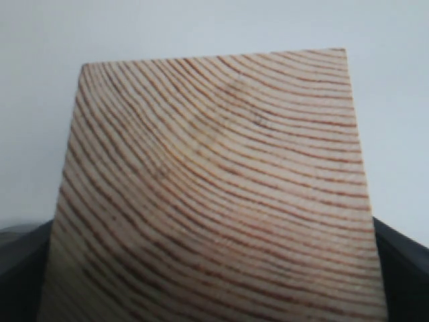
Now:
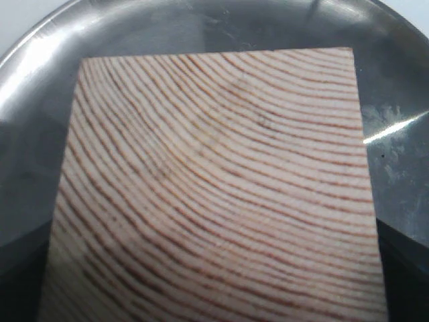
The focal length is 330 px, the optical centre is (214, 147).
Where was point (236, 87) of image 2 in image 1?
moved
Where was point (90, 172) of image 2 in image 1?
moved
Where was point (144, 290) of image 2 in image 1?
on the gripper
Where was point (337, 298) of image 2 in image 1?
on the gripper
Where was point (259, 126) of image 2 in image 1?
moved
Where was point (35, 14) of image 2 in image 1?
out of view
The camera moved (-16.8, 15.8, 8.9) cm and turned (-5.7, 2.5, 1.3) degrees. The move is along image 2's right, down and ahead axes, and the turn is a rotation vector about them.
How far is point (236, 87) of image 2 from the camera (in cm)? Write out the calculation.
In image 1: it moved, so can't triangulate
Depth by eye ≈ 8.6 cm
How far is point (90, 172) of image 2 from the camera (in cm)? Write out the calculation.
In image 1: it moved, so can't triangulate
Depth by eye ≈ 7.8 cm
